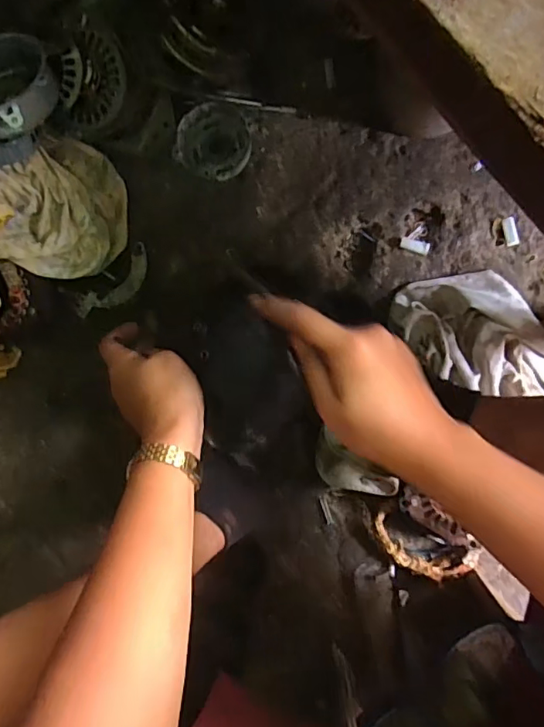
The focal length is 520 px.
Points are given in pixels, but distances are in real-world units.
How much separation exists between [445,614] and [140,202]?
0.604m

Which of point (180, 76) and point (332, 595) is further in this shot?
point (332, 595)

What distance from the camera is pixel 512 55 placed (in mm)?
276

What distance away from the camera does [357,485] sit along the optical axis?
57.5 cm

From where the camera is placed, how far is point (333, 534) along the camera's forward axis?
635 millimetres

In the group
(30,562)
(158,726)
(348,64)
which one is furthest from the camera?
(30,562)

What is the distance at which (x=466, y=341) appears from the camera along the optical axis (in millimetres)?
581

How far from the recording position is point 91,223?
57.8cm

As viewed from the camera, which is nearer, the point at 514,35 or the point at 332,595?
the point at 514,35

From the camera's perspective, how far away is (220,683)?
45.4 cm

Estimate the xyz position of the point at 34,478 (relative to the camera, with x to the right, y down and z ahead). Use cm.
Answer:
(-30.6, 14.8, 66.1)

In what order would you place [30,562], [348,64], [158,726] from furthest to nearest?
[30,562]
[348,64]
[158,726]

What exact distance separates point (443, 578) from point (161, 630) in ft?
1.398

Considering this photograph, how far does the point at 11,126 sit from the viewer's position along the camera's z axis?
0.461m

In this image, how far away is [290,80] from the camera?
595mm

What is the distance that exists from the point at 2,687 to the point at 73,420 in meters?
0.365

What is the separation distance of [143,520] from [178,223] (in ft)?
1.328

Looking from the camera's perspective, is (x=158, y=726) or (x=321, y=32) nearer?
(x=158, y=726)

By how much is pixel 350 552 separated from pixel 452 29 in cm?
54.4

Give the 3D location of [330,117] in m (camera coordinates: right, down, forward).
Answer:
(0.067, -0.283, 0.603)

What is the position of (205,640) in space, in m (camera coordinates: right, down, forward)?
(-0.076, 0.317, 0.587)

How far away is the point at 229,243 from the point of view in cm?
62.7

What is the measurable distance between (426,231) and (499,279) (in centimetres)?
9.9
